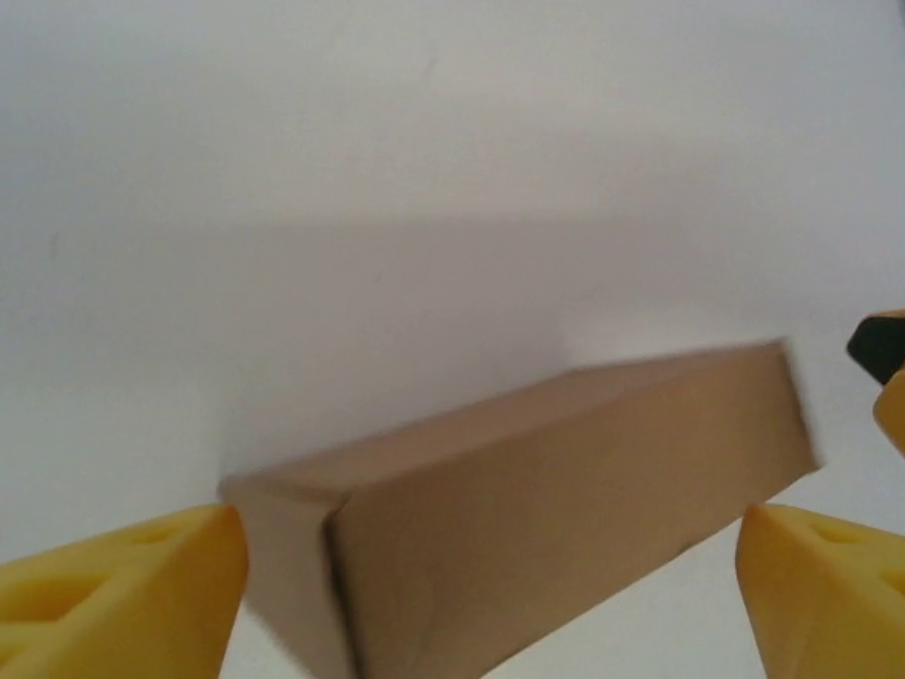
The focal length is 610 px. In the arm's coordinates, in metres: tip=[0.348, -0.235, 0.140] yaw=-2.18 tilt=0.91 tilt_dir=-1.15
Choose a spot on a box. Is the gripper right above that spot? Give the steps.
Box: at (541, 510)
Where the gripper would land: (430, 525)
Offset right in the image ≈ 0.027 m
Offset up in the image ≈ 0.003 m
Image right, in the arm's axes = (cos(yaw), sin(yaw)) = (cos(-2.18), sin(-2.18)) = (-0.572, -0.820)
Image up, in the arm's axes = (-sin(yaw), cos(yaw)) = (0.820, -0.572)
Move = offset right · image right + offset up · image up = 0.027 · (-0.572, -0.820) + 0.003 · (0.820, -0.572) = (-0.013, -0.024) m
Target = tip + move = (0.348, -0.235) + (-0.013, -0.024) = (0.335, -0.259) m
Length of the move = √((-0.013)² + (-0.024)²) = 0.027 m
Lined up (within 0.02 m)? 0.027 ≥ 0.02, so no
